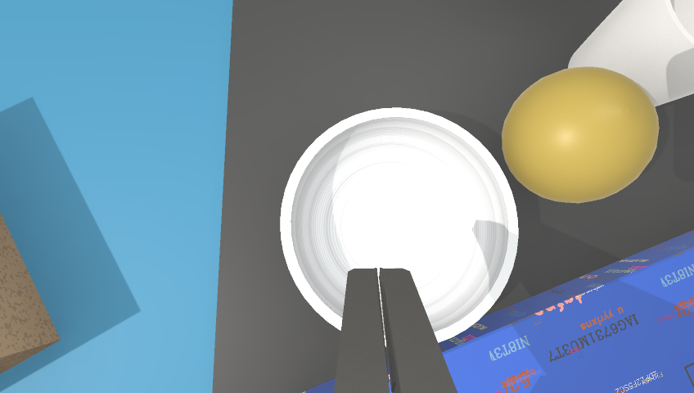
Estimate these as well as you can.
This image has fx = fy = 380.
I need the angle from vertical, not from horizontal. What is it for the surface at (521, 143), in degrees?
13

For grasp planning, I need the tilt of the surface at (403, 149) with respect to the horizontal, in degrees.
32

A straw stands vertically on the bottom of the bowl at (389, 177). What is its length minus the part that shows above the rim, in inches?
0.9

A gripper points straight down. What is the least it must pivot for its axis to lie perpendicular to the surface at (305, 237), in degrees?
44

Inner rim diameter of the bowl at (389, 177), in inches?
3.5

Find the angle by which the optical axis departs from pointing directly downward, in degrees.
11

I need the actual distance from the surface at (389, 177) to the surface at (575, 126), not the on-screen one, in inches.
3.1

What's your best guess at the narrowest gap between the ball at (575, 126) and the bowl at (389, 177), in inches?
0.2

